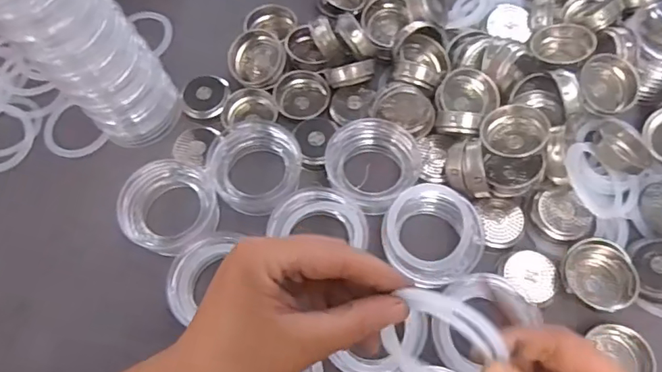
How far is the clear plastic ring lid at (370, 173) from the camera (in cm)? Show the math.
Edges: (374, 117), (374, 215)
Real size ≈ 7.3 cm
Size in pixels = 215 − 117 = 98 px
Focal length ≈ 520 px
Distance = focal length × real size / size in pixels = 520 × 7.3 / 98 = 38.7 cm
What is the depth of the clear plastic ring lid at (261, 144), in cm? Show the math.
Edges: (206, 168), (302, 168)
Real size ≈ 7.4 cm
Size in pixels = 302 − 206 = 96 px
Distance = focal length × real size / size in pixels = 520 × 7.4 / 96 = 40.1 cm
